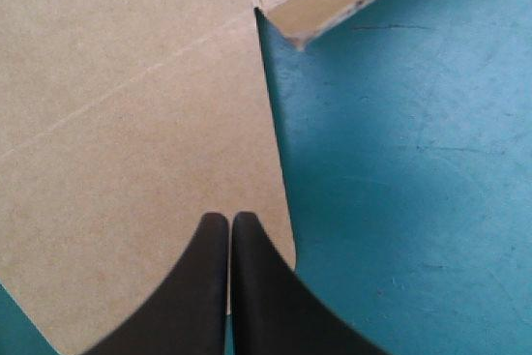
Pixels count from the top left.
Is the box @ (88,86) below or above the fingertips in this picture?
Above
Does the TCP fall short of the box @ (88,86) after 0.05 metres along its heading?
Yes
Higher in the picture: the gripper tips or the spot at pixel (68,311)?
The gripper tips
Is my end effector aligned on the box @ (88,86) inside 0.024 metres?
No
